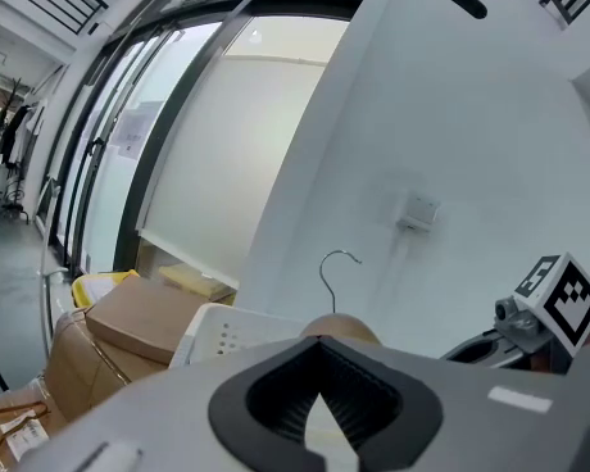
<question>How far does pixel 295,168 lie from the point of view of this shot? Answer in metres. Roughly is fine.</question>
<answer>Roughly 0.48 m.</answer>
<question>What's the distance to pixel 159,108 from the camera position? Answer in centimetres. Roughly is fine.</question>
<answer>Roughly 102 cm.</answer>
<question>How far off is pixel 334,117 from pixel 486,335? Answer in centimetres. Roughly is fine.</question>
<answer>Roughly 56 cm.</answer>
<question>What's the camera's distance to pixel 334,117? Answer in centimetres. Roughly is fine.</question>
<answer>Roughly 47 cm.</answer>
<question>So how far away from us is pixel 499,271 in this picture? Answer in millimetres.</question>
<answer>Roughly 364 mm.</answer>
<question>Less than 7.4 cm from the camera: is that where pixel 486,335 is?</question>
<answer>No.</answer>
